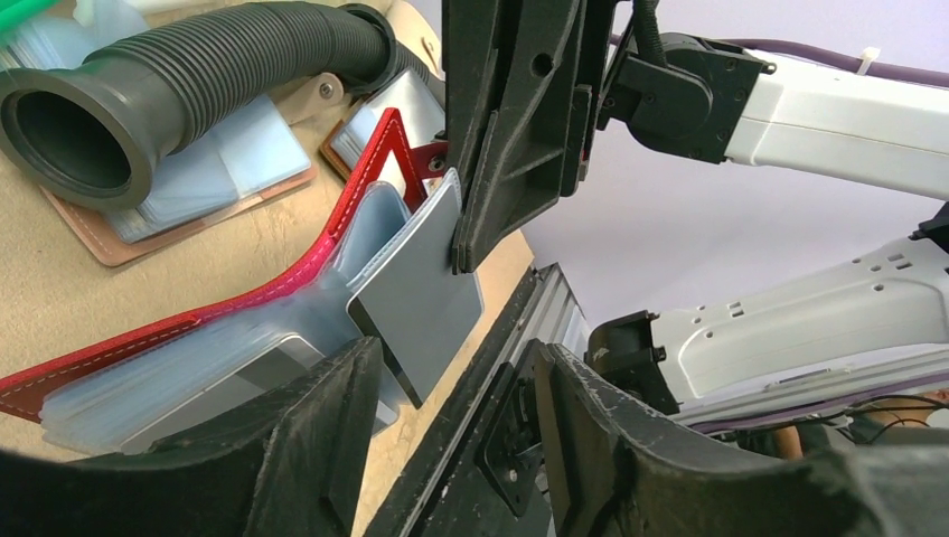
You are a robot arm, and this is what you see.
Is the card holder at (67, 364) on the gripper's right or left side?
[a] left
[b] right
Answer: a
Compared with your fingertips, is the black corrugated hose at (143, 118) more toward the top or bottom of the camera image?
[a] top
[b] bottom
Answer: a
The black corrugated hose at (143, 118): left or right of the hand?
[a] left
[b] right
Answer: a
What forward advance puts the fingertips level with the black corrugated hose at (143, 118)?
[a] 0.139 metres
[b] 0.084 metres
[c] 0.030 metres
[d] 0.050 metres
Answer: b
